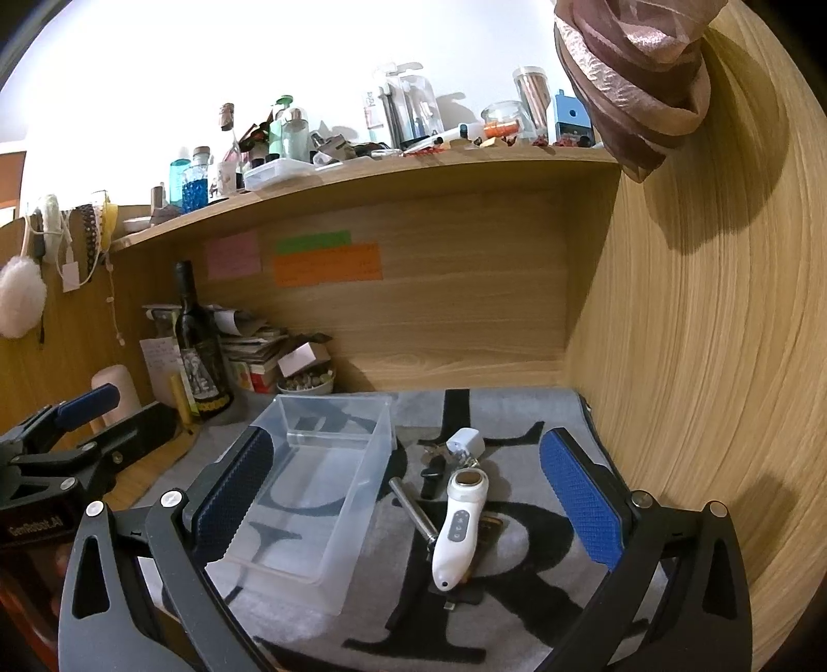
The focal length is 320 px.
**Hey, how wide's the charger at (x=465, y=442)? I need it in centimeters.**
Looks like 3.9 centimeters.

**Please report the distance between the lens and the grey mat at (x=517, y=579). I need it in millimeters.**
Around 199 millimeters.

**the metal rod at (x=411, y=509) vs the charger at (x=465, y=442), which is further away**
It would be the charger.

